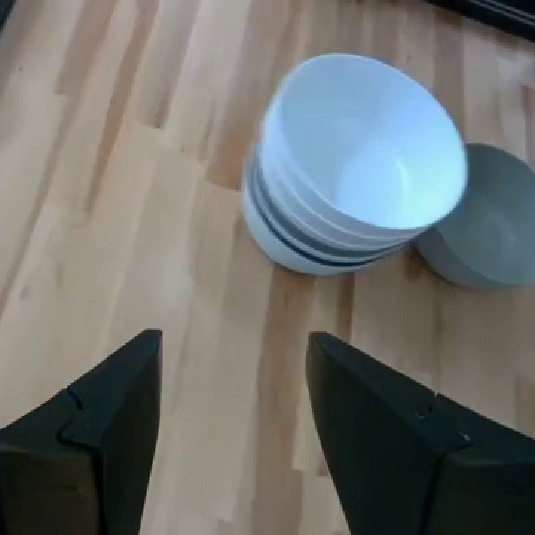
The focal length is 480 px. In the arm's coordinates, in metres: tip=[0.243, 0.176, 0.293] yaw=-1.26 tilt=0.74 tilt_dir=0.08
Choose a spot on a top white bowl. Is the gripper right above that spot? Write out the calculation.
Top white bowl: pixel (363, 134)
Spot straight below the gripper: (137, 429)
Gap right in the picture ≈ 0.168 m
Gap up in the picture ≈ 0.229 m
Picture right, in the arm's axes = (cos(yaw), sin(yaw)) = (cos(-1.26), sin(-1.26)) = (0.306, -0.952)
Picture up, in the arm's axes = (-sin(yaw), cos(yaw)) = (0.952, 0.306)
Move = gap right * picture right + gap up * picture up = 0.168 * (0.306, -0.952) + 0.229 * (0.952, 0.306) = (0.269, -0.090) m
Goal = tip + move = (0.243, 0.176) + (0.269, -0.090) = (0.512, 0.086) m
Length of the move = sqrt(0.269^2 + (-0.090)^2) = 0.284 m
Lined up (within 0.02 m)? 0.284 >= 0.02, so no
